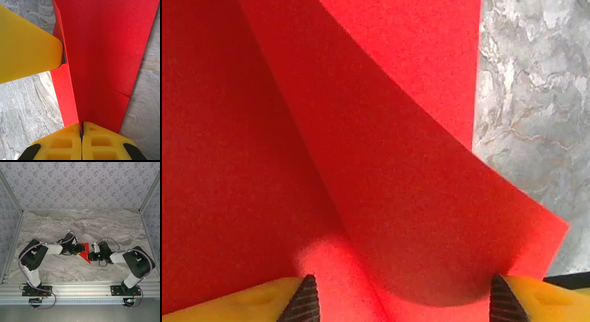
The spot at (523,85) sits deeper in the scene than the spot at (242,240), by 63 millimetres.
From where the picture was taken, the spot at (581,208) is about 215 millimetres away.
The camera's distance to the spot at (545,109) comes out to 161 millimetres.
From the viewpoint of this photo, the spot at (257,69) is 77 millimetres away.
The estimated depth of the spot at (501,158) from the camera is 148 millimetres.
